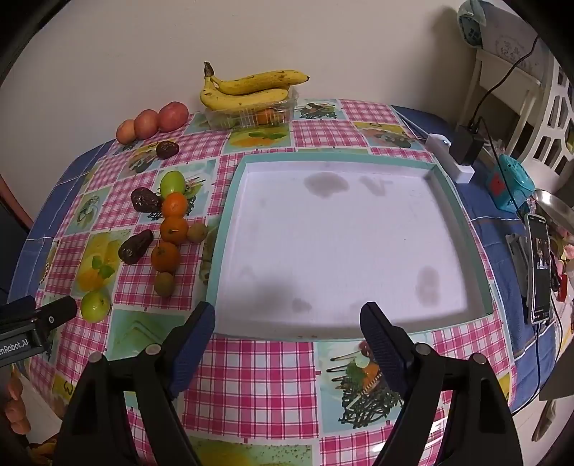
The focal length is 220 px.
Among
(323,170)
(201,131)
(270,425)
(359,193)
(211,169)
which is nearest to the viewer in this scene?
(270,425)

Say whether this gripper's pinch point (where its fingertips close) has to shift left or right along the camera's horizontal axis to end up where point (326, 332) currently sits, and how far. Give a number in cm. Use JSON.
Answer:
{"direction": "right", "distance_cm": 3.5}

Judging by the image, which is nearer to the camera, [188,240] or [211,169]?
[188,240]

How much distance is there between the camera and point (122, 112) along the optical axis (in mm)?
417

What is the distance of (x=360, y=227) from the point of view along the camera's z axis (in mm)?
240

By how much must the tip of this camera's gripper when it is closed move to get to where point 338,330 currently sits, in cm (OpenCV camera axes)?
(4.7, 4.0, 5.6)

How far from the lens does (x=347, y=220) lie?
24.6 cm

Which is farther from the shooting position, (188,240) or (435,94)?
(435,94)

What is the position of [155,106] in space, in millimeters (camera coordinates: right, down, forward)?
(-357, -382, 430)

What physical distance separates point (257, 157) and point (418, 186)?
0.234 m

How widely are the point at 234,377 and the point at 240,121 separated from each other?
1.316ft

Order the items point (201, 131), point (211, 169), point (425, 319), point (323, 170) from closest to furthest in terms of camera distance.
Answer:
point (425, 319), point (323, 170), point (211, 169), point (201, 131)

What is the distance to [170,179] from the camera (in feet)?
0.868

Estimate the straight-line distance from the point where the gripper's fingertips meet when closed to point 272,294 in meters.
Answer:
0.079

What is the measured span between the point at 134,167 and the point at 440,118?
77.2cm

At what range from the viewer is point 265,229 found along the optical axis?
246 mm

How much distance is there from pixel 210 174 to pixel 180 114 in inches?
9.64

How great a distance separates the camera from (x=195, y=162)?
32.6 centimetres

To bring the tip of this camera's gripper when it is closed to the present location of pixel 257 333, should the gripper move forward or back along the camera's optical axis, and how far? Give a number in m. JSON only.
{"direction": "forward", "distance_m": 0.059}

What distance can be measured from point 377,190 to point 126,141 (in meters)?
0.594

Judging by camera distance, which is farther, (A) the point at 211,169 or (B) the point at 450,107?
(B) the point at 450,107

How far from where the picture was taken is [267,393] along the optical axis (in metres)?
0.157

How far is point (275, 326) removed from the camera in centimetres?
19.1

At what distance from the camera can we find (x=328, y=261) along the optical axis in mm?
221

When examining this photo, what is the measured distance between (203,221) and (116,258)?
144mm

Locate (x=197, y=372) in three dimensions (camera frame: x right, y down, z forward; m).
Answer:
(-0.082, 0.118, 0.169)

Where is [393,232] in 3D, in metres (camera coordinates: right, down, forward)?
(0.125, -0.016, 0.234)
